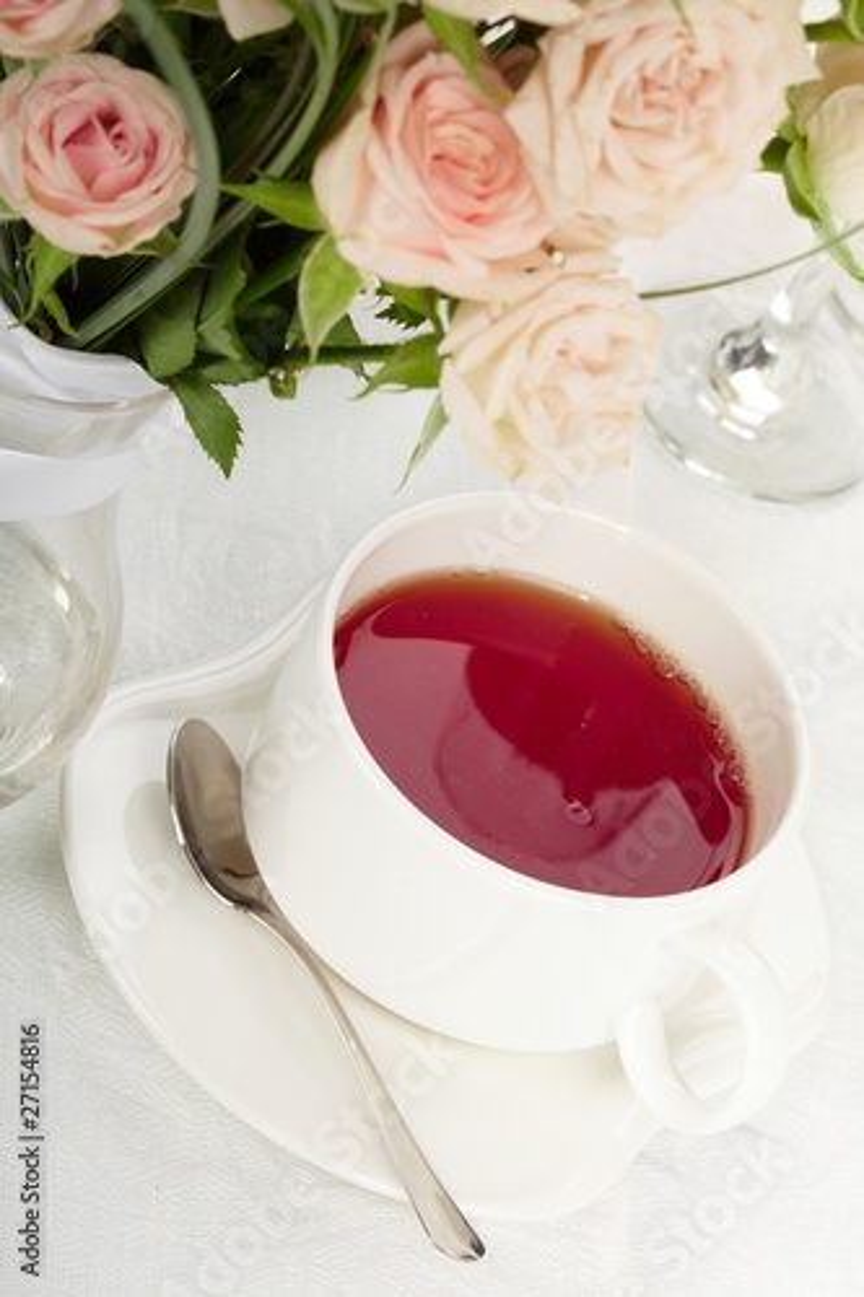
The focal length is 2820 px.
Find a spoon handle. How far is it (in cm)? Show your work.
Pixel: (387, 1114)
Edge pixels: (271, 911), (465, 1259)
Size in the image = √((465 − 271)² + (1259 − 911)²) = 398 px
Actual size ≈ 8.1 cm
Distance = focal length × actual size ÷ size in the image = 2820 × 8.1 ÷ 398 = 57.4 cm
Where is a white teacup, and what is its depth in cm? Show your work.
Pixel: (489, 909)
Edge pixels: (348, 556), (727, 1121)
Size in the image = √((727 − 348)² + (1121 − 556)²) = 680 px
Actual size ≈ 13.9 cm
Distance = focal length × actual size ÷ size in the image = 2820 × 13.9 ÷ 680 = 57.6 cm
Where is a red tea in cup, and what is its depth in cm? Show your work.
Pixel: (543, 732)
Edge pixels: (346, 618), (740, 852)
Size in the image = √((740 − 346)² + (852 − 618)²) = 458 px
Actual size ≈ 9.8 cm
Distance = focal length × actual size ÷ size in the image = 2820 × 9.8 ÷ 458 = 60.3 cm
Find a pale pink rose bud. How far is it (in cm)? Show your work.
Pixel: (432, 177)
Edge pixels: (385, 53), (478, 297)
Size in the image = √((478 − 385)² + (297 − 53)²) = 261 px
Actual size ≈ 4.3 cm
Distance = focal length × actual size ÷ size in the image = 2820 × 4.3 ÷ 261 = 46.5 cm
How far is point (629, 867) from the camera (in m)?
0.587
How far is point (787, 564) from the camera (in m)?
0.768
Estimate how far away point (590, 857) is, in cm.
58.4
